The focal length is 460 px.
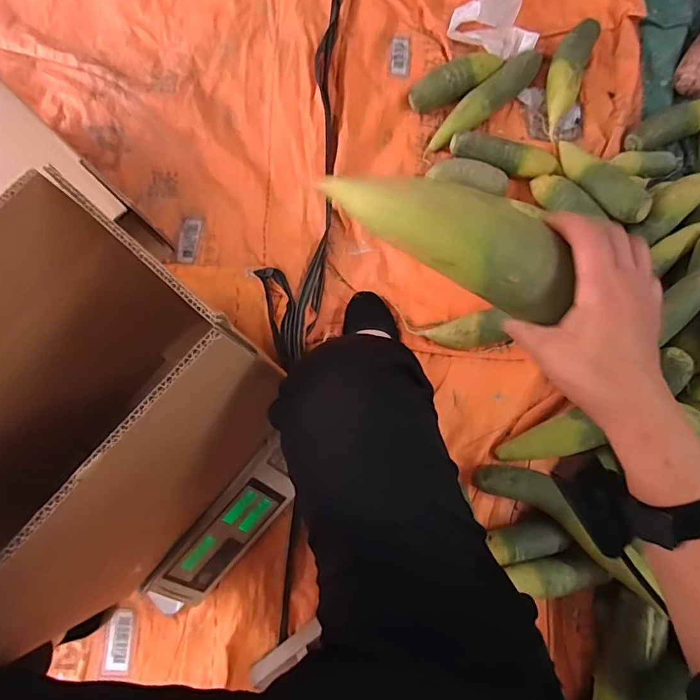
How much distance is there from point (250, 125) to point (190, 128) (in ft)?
0.342

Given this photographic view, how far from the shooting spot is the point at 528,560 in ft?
2.222

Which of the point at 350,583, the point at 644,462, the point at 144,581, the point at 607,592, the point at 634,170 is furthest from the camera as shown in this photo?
the point at 634,170

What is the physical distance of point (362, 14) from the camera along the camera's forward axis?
91.0 centimetres

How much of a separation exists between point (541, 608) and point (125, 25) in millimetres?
1289

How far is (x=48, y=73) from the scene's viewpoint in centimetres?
88.5

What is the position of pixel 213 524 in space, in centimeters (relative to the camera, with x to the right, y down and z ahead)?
(-19.3, 24.8, 65.3)

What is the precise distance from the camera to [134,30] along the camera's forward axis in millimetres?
913

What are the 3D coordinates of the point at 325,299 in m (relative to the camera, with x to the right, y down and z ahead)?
(-0.041, -0.087, 0.796)

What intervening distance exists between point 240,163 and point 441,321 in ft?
1.490

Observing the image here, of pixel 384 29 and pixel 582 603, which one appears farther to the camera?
pixel 384 29

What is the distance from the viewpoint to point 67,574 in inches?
15.05

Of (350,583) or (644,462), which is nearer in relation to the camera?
(644,462)

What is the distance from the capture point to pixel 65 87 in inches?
34.63

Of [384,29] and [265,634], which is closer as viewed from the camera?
[265,634]

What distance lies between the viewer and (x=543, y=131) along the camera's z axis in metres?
0.864

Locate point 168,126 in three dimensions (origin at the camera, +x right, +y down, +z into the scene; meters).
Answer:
(-0.322, -0.399, 0.835)

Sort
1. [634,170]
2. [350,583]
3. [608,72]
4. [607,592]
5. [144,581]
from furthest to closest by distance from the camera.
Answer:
[608,72] → [634,170] → [607,592] → [144,581] → [350,583]

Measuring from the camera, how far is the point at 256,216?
0.804 meters

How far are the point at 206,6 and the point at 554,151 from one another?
2.402 feet

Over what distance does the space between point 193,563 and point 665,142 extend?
1088mm

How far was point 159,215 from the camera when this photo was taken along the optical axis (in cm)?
84.7

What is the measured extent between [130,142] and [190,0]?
32.1 centimetres
